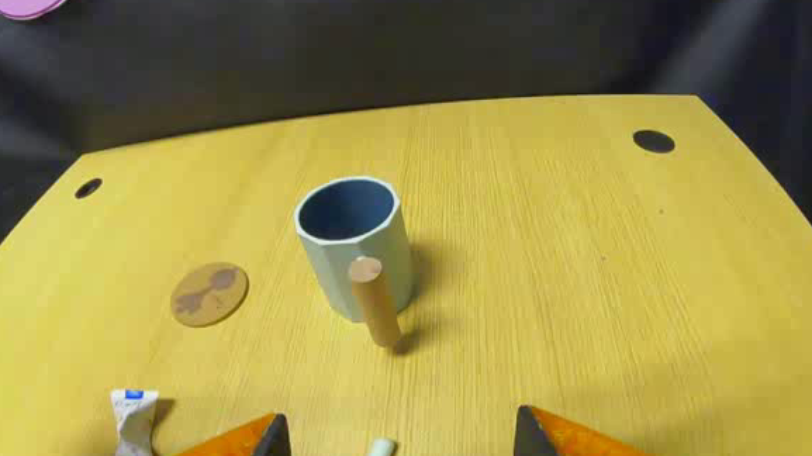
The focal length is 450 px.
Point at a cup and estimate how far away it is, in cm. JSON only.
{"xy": [349, 211], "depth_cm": 36.9}
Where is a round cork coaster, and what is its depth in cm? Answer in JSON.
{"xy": [211, 289], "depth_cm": 41.1}
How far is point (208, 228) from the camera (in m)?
0.490
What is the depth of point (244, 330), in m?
0.372
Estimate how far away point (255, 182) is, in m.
0.549
